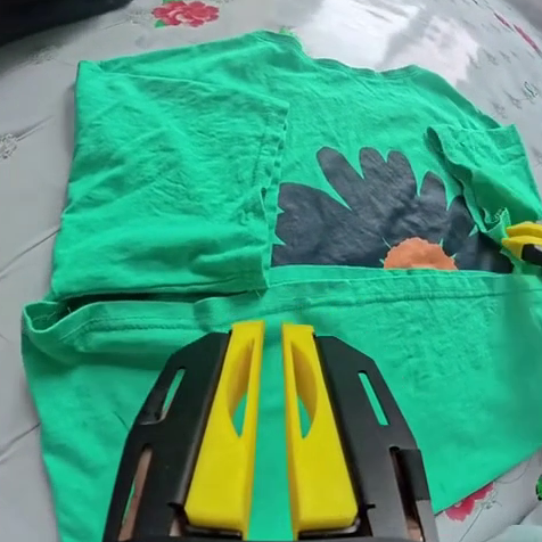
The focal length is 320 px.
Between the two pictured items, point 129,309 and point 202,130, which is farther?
point 202,130

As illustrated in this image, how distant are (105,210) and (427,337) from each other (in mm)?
246

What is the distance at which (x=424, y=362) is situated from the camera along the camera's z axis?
21.7 cm

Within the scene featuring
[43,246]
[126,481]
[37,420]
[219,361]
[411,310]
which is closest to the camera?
[126,481]

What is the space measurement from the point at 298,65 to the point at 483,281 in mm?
263

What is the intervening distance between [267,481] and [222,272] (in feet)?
0.434

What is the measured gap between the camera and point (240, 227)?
194 millimetres

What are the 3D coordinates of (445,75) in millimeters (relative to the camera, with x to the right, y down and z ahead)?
(240, -286, 374)

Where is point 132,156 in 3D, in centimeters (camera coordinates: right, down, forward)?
(-9.4, -8.1, 20.6)

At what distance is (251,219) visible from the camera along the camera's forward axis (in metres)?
0.199

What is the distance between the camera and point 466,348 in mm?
230

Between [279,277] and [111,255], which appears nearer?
[111,255]

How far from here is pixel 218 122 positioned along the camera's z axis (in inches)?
9.42

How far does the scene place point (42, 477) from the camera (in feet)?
0.457

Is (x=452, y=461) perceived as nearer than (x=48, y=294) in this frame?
No

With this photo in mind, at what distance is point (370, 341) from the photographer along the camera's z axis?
213 millimetres

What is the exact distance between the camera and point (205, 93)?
24.0 centimetres

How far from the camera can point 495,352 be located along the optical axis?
0.238m

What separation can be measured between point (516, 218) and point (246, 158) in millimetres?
298

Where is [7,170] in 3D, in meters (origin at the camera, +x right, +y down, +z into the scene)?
(-0.197, -0.084, 0.191)

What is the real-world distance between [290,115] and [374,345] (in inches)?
7.88

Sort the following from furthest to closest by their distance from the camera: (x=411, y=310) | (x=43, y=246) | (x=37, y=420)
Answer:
(x=411, y=310), (x=43, y=246), (x=37, y=420)

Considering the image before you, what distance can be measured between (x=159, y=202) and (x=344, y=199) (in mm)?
137
